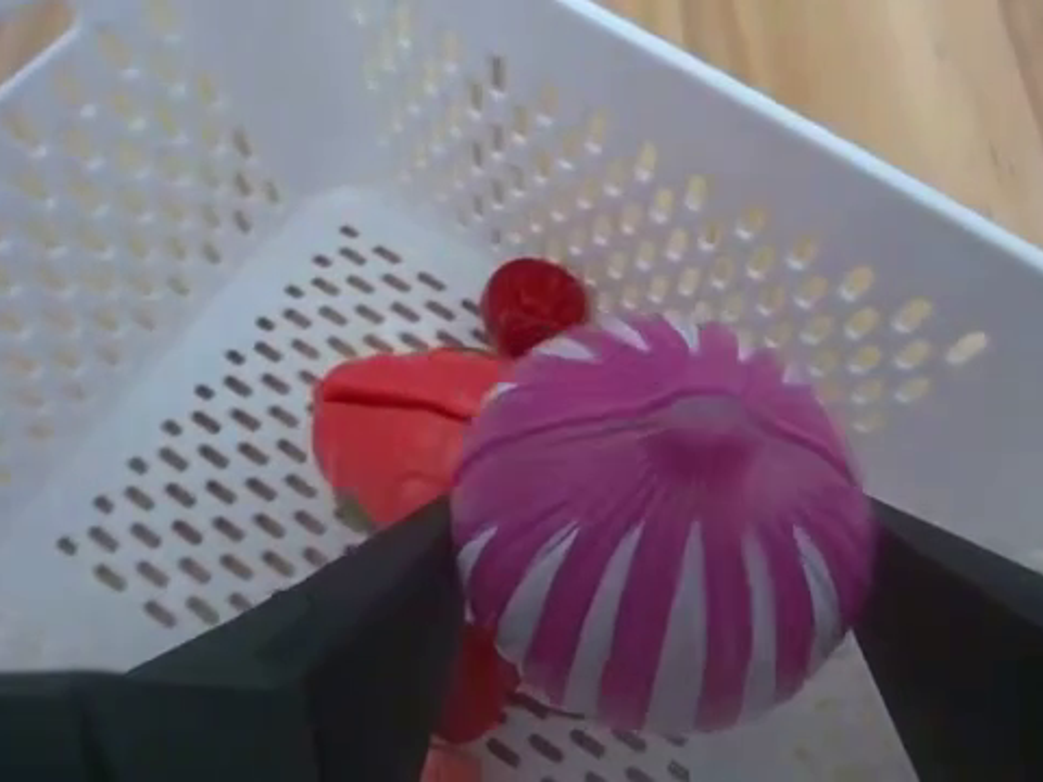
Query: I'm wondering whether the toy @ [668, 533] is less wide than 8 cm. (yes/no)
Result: Yes.
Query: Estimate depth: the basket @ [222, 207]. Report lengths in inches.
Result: The depth is 6.5 in.
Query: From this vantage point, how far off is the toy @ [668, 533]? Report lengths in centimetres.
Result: Roughly 7.4 cm from the viewpoint.
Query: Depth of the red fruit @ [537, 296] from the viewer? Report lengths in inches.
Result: About 6.5 in from the camera.
